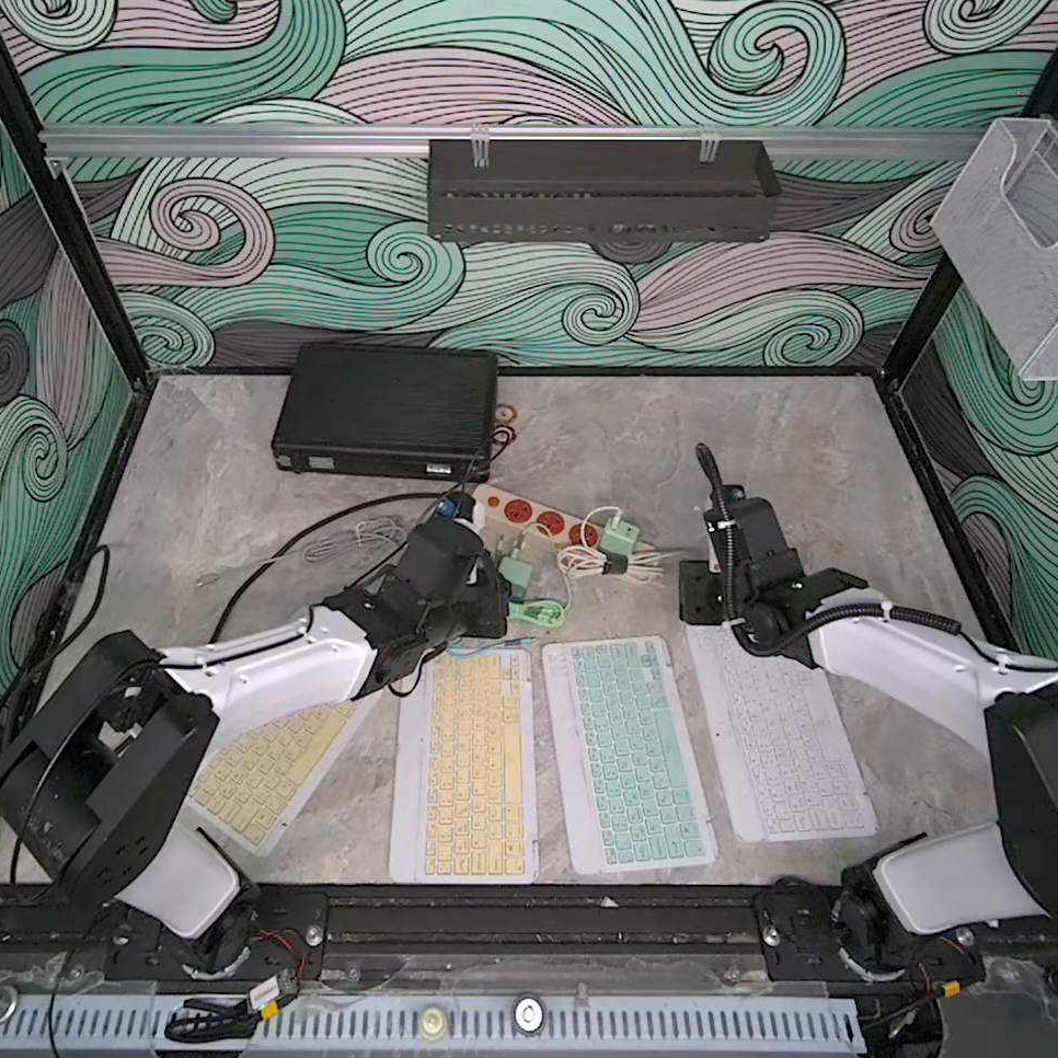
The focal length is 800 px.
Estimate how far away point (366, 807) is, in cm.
82.9
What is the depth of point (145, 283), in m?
1.16
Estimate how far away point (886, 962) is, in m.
0.67
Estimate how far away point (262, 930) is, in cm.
74.0
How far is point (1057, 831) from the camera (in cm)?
43.7
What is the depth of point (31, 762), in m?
0.46
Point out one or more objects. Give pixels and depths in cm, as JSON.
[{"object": "cream white charging cable", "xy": [662, 532], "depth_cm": 104.3}, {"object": "green wireless keyboard", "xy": [635, 793], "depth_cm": 83.2}]
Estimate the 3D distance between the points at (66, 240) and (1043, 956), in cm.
135.0
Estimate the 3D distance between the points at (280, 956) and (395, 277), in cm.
83.2
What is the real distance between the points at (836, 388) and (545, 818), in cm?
77.8
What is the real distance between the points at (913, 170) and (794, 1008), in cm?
94.7
